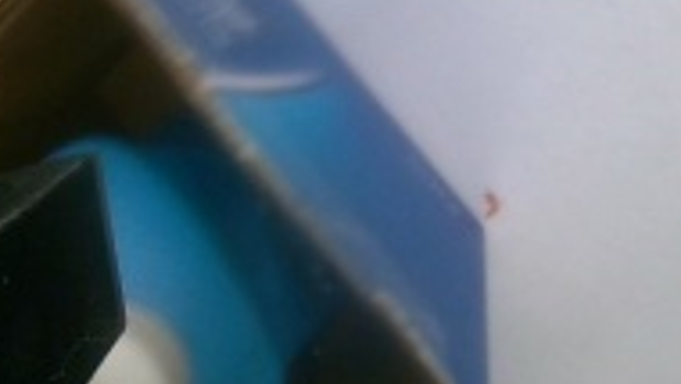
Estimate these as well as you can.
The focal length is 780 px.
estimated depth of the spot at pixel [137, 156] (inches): 7.6
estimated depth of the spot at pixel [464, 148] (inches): 13.0
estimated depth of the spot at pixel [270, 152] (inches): 7.0
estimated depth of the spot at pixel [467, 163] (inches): 13.0
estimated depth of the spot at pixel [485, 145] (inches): 12.9
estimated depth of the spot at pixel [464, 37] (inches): 12.5
